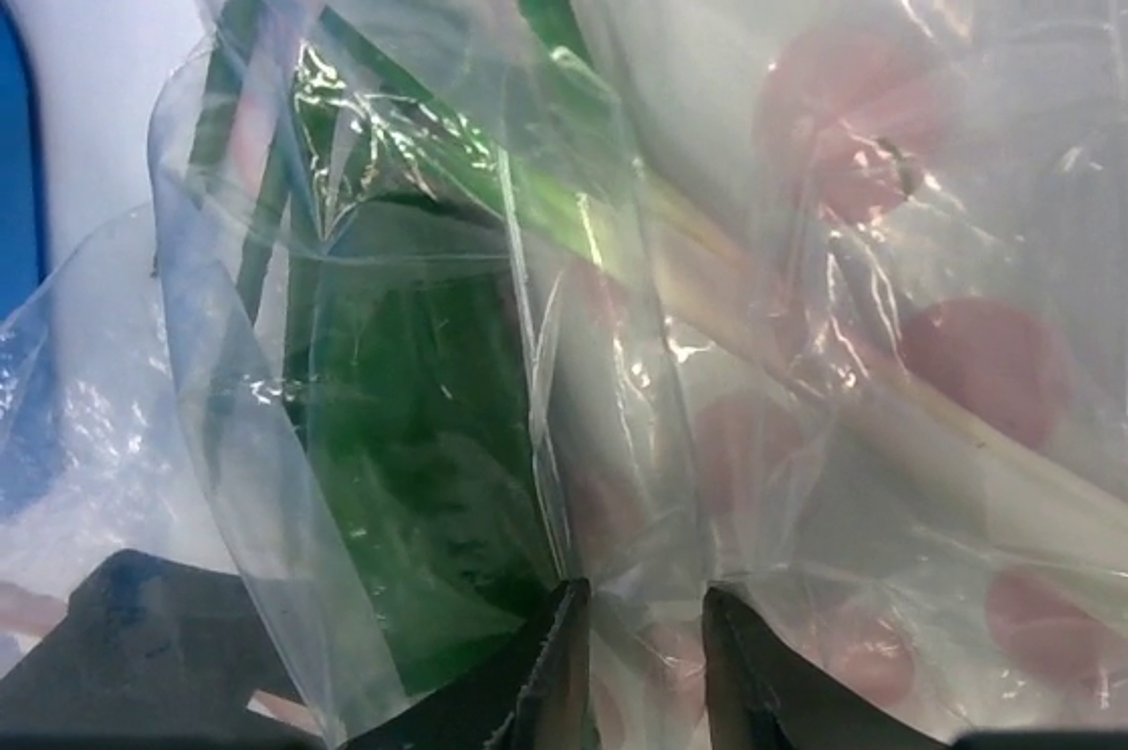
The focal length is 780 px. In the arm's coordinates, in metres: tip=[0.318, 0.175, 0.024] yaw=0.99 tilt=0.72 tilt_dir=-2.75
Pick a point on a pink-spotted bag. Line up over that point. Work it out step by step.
Pink-spotted bag: at (868, 404)
Spot straight below the gripper: (641, 570)
Gap right in the image ~ 0.035 m
Gap up in the image ~ 0.037 m
Image right, in the arm's axes = (cos(yaw), sin(yaw)) = (cos(0.99), sin(0.99)) = (0.549, 0.836)
Image up, in the arm's axes = (-sin(yaw), cos(yaw)) = (-0.836, 0.549)
Move = gap right * image right + gap up * image up = 0.035 * (0.549, 0.836) + 0.037 * (-0.836, 0.549) = (-0.012, 0.050) m
New position = tip + move = (0.318, 0.175) + (-0.012, 0.050) = (0.306, 0.225) m
Length of the move = sqrt((-0.012)**2 + 0.050**2) = 0.051 m
Lined up before moving (within 0.02 m)? 0.051 >= 0.02, so no
